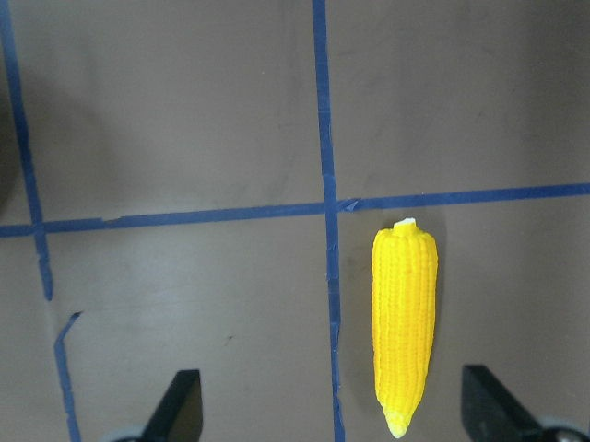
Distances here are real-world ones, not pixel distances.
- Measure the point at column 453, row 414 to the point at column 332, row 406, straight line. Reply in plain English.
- The actual distance between the point at column 453, row 414 and the point at column 332, row 406 is close to 11.1 centimetres.
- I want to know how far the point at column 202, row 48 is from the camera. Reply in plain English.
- The estimated depth of the point at column 202, row 48 from the camera is 32.9 centimetres.
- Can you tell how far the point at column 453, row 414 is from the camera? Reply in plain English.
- The point at column 453, row 414 has a depth from the camera of 39.1 centimetres.
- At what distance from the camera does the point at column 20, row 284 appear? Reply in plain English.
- Measured from the camera, the point at column 20, row 284 is 36.5 centimetres away.
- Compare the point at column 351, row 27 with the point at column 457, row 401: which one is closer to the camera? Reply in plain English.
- Between the point at column 457, row 401 and the point at column 351, row 27, the nearer to the camera turns out to be the point at column 351, row 27.
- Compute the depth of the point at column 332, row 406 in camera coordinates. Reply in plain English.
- The point at column 332, row 406 is at a depth of 38.8 centimetres.
